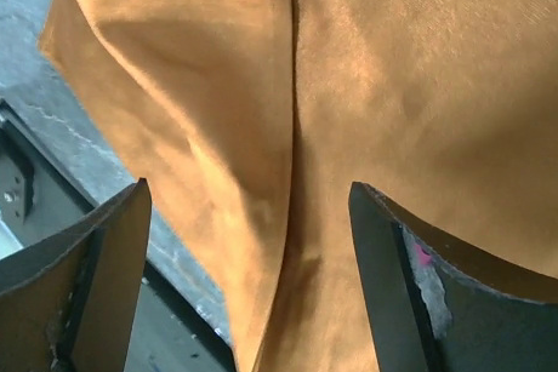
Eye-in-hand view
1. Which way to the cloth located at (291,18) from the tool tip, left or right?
right
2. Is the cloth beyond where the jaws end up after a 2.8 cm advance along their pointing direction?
yep
